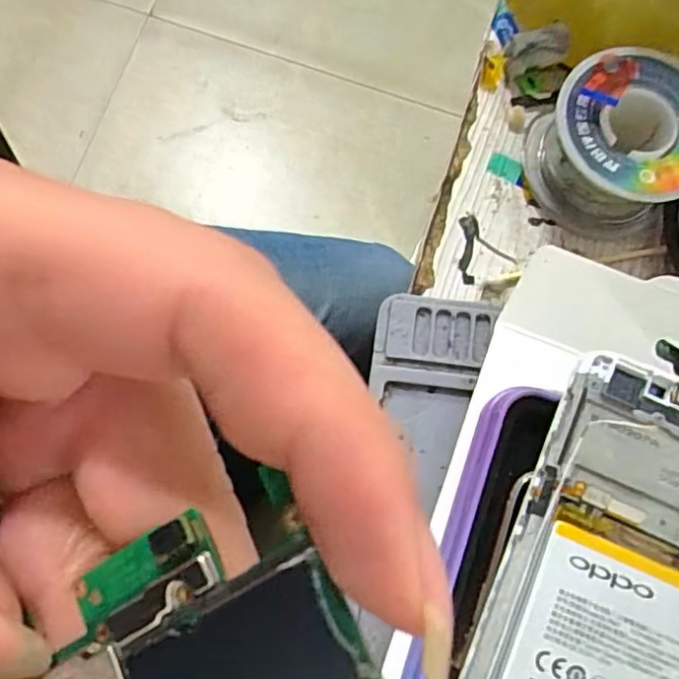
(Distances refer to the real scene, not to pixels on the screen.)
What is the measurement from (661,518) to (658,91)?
0.14m

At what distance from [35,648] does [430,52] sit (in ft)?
4.30

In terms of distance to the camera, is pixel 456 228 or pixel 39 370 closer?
pixel 39 370

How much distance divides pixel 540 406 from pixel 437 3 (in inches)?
49.14

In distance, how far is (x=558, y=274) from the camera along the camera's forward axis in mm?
198

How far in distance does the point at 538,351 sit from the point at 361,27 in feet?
3.90

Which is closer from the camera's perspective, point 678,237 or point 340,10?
point 678,237

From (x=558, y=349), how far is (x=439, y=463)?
0.05 m

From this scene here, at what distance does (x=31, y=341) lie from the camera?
3.35 inches

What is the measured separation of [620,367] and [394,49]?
1195 mm

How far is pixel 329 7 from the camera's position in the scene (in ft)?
4.05

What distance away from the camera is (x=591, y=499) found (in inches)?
6.44

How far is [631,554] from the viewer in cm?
16.2

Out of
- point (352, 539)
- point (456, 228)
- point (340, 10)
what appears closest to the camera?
point (352, 539)

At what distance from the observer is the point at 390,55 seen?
1.24 m

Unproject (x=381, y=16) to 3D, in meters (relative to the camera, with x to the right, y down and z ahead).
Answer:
(0.082, -0.615, 1.214)

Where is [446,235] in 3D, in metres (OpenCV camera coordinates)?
(0.038, -0.037, 0.222)

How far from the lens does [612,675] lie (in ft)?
0.51

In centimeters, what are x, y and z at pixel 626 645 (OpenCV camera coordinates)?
(7.4, 7.8, 15.6)

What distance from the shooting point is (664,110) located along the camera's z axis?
21.0 centimetres

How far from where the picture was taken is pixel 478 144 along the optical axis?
0.769ft

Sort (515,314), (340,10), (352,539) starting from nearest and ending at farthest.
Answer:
(352,539) < (515,314) < (340,10)

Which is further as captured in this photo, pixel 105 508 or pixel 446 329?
pixel 446 329
